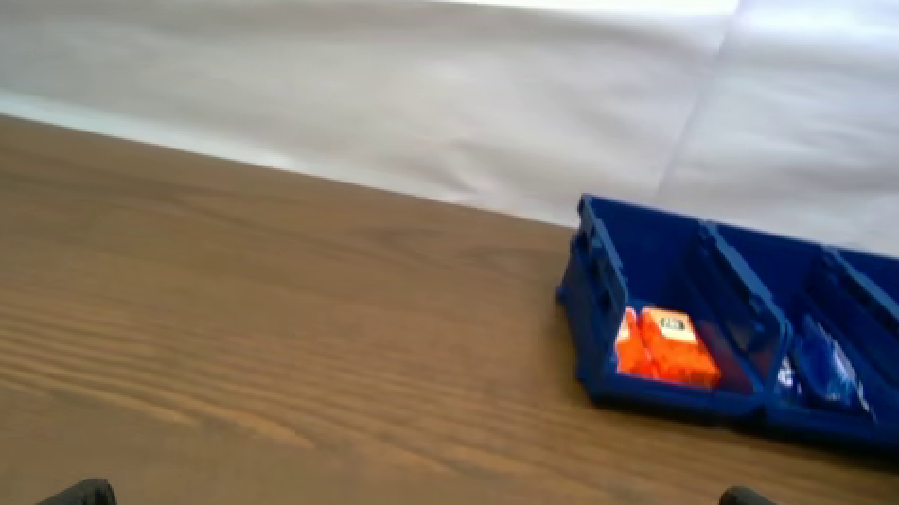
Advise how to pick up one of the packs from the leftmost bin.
Reach in from above and grip the pack gently by its sides, keeping clear of the bin walls.
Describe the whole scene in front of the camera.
A row of joined dark blue bins sits on the right side of a brown tabletop, with a plain whitish backdrop behind it. The nearest bin holds bright orange packs, and the next one holds a shiny blue packet. The rest of the visible tabletop is empty.
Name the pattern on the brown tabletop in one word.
Woodgrain
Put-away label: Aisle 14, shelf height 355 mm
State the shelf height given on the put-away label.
The shelf height on the label is 355 mm.
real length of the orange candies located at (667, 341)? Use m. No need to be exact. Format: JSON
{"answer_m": 0.06}
